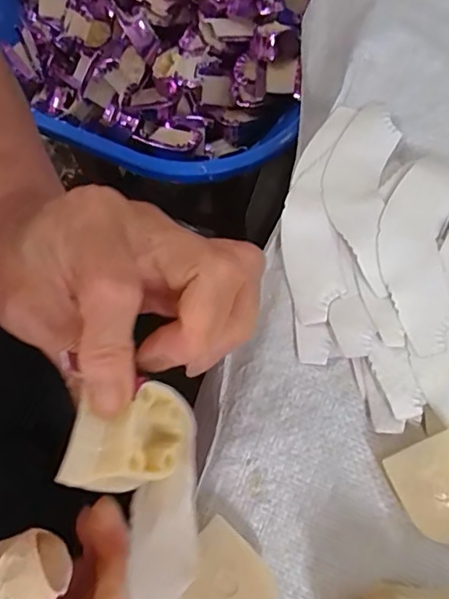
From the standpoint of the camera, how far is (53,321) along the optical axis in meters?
0.182

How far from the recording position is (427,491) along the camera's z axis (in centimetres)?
25.8

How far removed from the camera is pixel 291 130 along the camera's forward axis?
41.0 centimetres

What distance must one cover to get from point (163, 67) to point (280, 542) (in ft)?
1.289

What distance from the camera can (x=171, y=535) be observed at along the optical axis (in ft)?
0.556

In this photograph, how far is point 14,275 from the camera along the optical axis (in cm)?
18.6

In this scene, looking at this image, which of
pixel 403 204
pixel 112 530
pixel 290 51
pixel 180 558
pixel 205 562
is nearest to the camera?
pixel 180 558

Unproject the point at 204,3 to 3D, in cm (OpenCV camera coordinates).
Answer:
(-1.9, -26.1, 46.8)

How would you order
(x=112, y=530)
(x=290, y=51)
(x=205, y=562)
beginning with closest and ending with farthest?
(x=112, y=530) → (x=205, y=562) → (x=290, y=51)

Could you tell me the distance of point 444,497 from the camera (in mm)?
256

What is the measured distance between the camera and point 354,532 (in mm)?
268

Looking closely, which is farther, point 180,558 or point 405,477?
point 405,477

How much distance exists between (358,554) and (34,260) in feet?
0.686

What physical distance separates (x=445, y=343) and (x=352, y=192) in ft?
0.306

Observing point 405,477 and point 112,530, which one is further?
point 405,477

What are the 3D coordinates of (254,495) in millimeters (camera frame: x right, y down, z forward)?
(14, 99, 269)

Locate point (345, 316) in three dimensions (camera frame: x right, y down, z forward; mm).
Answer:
(62, 9, 281)

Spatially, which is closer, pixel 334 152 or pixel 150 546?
pixel 150 546

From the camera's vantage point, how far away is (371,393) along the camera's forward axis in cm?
27.8

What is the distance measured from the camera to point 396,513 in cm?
27.1

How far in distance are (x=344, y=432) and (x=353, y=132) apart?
16.9cm

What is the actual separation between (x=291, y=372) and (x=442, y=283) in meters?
0.091

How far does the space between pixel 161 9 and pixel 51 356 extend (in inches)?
16.03
